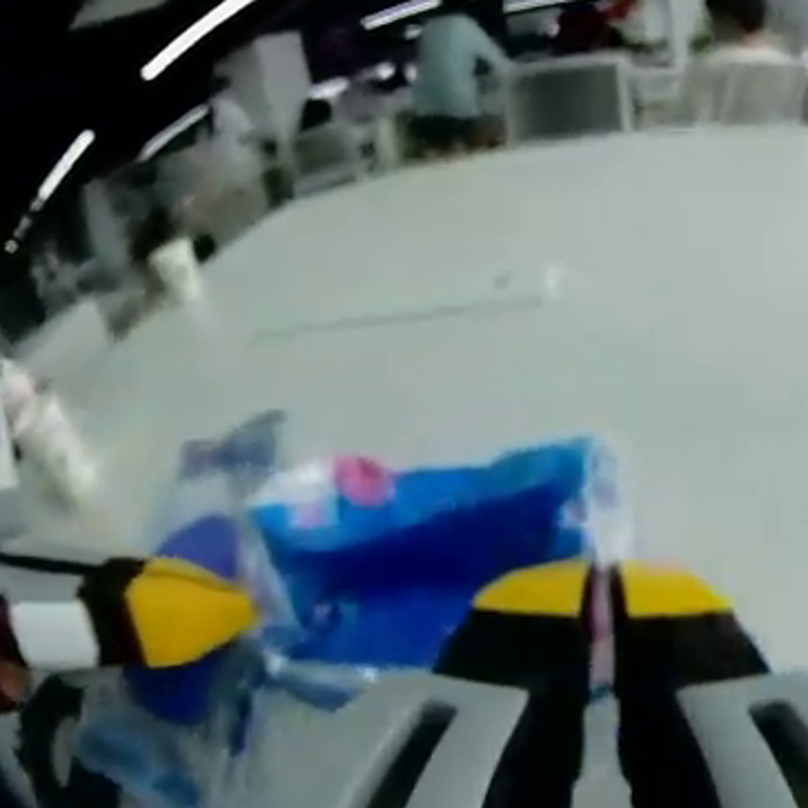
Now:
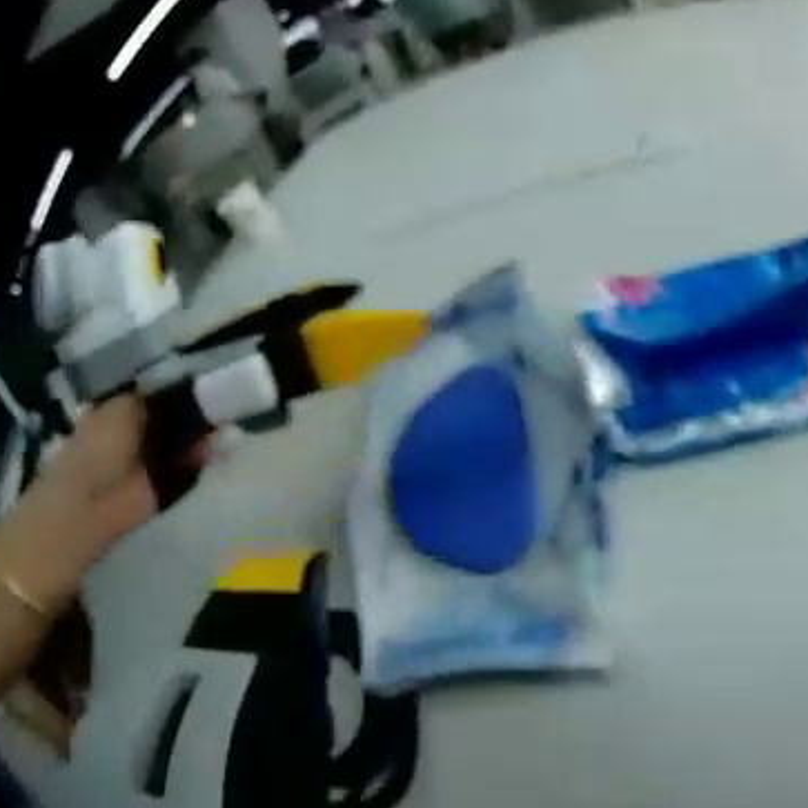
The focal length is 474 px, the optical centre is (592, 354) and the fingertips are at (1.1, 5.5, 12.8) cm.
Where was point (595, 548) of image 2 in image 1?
[230, 750]
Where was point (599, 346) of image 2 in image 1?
[267, 549]
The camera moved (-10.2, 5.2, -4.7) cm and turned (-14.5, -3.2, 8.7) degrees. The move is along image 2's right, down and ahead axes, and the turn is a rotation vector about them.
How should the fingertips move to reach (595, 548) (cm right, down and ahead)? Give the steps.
In image 1: (230, 750)
Lens distortion: too large to triangulate
Depth by eye ~ 17.4 cm
Right of the camera ~ 0.1 cm
Down from the camera ~ 7.6 cm
Offset = (right, down, depth) - fingertips = (0.1, 7.6, 17.4) - (1.1, 5.5, 12.8) = (-1.0, 2.1, 4.6) cm
Would closing now pinch that exact spot? no
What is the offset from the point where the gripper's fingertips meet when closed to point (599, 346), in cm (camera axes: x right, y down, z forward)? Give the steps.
In image 1: (267, 549)
Lens distortion: too large to triangulate
Depth by eye ~ 20.2 cm
Right of the camera = (x - centre x) * depth / focal length = (599 - 592) * 20.2 / 474 = 0.3 cm
Down from the camera = (y - centre y) * depth / focal length = (346 - 354) * 20.2 / 474 = -0.3 cm
Offset = (right, down, depth) - fingertips = (0.3, -0.3, 20.2) - (1.1, 5.5, 12.8) = (-0.8, -5.8, 7.4) cm
Would closing now pinch that exact spot? no
